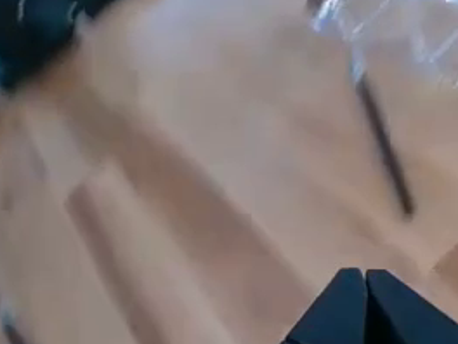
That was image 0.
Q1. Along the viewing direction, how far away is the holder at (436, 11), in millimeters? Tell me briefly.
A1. Maybe 348 millimetres.

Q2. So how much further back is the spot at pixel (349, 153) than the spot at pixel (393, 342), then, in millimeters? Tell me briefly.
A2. By about 236 millimetres.

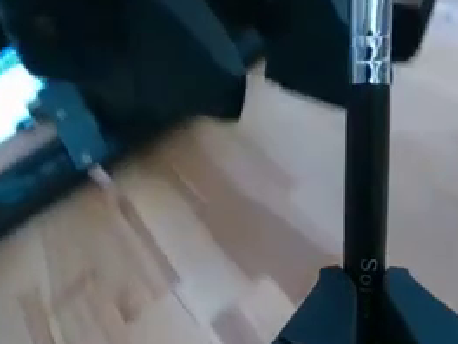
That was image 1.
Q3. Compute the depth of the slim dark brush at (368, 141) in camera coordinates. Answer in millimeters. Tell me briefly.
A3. Around 93 millimetres.

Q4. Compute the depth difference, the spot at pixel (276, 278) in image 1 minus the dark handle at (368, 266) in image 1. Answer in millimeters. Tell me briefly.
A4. Depth difference is 236 millimetres.

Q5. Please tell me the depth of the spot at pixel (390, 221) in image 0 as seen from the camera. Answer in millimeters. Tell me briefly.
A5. Around 270 millimetres.

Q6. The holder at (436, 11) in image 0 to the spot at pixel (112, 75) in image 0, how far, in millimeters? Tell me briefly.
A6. It's about 285 millimetres.

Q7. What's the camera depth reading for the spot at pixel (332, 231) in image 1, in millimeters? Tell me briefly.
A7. Looks like 337 millimetres.

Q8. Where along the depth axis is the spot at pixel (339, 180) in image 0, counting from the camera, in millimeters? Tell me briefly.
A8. Roughly 305 millimetres from the viewpoint.

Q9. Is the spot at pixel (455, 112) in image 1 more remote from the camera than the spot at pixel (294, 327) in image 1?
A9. yes

